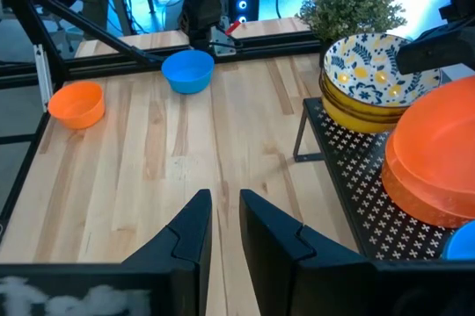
For it to be horizontally centred in the picture, the orange bowl located at (76, 106) would have to travel to the right.
Pushing the blue bowl located at (186, 68) to the cream patterned mini bowl located at (367, 79) moves it, in depth from the camera, closer
Left/right direction to push the cream patterned mini bowl located at (367, 79) to the orange bowl located at (76, 106): left.
Carrying the cream patterned mini bowl located at (367, 79) to the blue bowl located at (186, 68) means a horizontal move to the left in the frame.
Pushing the orange bowl located at (76, 106) to the cream patterned mini bowl located at (367, 79) moves it, in depth from the camera, closer
